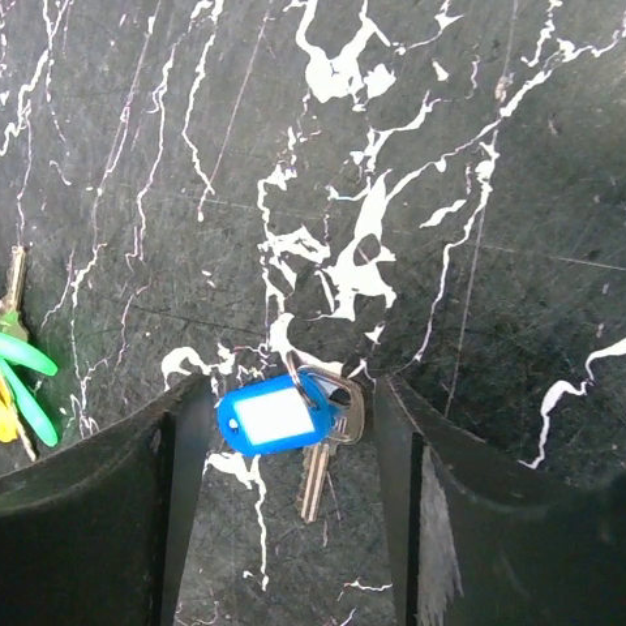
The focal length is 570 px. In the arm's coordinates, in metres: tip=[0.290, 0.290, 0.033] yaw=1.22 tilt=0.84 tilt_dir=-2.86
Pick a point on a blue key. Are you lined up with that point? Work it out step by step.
Blue key: pixel (270, 423)
Where the gripper would land if lowered straight down: (317, 371)
Gap right in the picture ~ -0.009 m
Gap up in the picture ~ -0.014 m
Picture right, in the arm's axes = (cos(yaw), sin(yaw)) = (cos(1.22), sin(1.22)) = (0.344, 0.939)
Picture up, in the arm's axes = (-sin(yaw), cos(yaw)) = (-0.939, 0.344)
Move = gap right * picture right + gap up * picture up = -0.009 * (0.344, 0.939) + (-0.014) * (-0.939, 0.344) = (0.010, -0.013) m
Goal = tip + move = (0.290, 0.290) + (0.010, -0.013) = (0.300, 0.277) m
Distance to move = sqrt(0.010**2 + (-0.013)**2) = 0.016 m
Lined up (within 0.02 m)? 0.016 < 0.02, so yes
